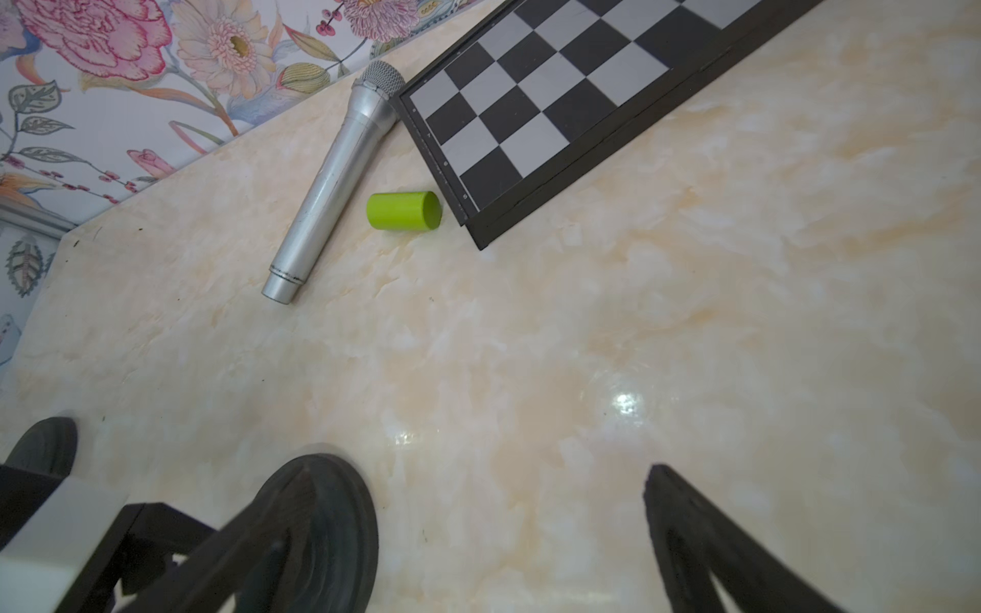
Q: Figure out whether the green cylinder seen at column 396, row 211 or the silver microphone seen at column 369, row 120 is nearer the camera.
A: The green cylinder.
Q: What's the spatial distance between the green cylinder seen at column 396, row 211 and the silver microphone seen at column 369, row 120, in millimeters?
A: 107 mm.
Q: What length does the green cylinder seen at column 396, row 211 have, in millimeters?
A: 63 mm.
